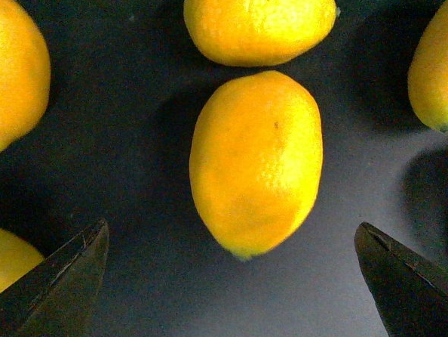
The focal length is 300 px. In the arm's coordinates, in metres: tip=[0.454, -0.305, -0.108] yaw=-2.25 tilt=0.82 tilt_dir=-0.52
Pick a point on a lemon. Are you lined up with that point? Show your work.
Lemon: at (256, 161)
Spot straight below the gripper: (235, 236)
Error right in the picture ≈ 0.009 m
Error up in the picture ≈ 0.028 m
Picture right, in the arm's axes = (cos(yaw), sin(yaw)) = (cos(-2.25), sin(-2.25)) = (-0.628, -0.778)
Picture up, in the arm's axes = (-sin(yaw), cos(yaw)) = (0.778, -0.628)
Move = error right * picture right + error up * picture up = 0.009 * (-0.628, -0.778) + 0.028 * (0.778, -0.628) = (0.016, -0.025) m
Goal = tip + move = (0.454, -0.305) + (0.016, -0.025) = (0.470, -0.330) m
Distance to move = sqrt(0.016^2 + (-0.025)^2) = 0.030 m
Lined up (within 0.02 m)? 0.030 >= 0.02, so no
